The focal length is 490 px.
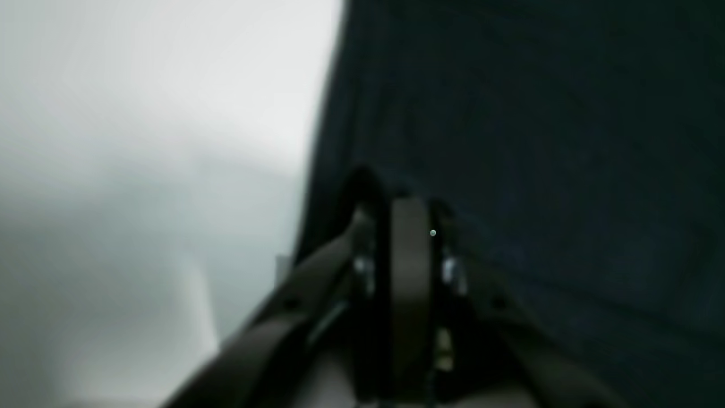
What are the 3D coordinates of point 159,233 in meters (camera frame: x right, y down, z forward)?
(-0.074, 0.011, 0.183)

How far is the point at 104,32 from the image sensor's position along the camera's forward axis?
20.0 centimetres

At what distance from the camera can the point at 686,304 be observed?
0.174 m

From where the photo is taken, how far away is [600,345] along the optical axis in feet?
0.560

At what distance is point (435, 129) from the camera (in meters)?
0.190

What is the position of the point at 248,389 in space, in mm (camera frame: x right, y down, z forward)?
(-15, 25, 64)

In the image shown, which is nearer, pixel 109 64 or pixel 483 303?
pixel 483 303

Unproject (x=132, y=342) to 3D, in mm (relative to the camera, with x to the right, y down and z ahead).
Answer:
(-81, 49, 175)

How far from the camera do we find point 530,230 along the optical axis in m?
0.181

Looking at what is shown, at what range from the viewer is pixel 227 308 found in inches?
6.95

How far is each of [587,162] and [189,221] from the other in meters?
0.154

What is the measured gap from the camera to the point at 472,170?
18.6cm

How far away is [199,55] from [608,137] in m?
0.164

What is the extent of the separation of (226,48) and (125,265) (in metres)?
0.091

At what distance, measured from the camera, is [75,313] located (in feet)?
0.582

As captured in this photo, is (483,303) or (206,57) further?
(206,57)

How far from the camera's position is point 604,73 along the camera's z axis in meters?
0.194

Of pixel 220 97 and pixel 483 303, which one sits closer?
pixel 483 303

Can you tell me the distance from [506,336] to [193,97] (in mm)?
161

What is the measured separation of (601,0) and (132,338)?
22.5 centimetres

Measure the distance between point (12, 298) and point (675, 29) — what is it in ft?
0.908
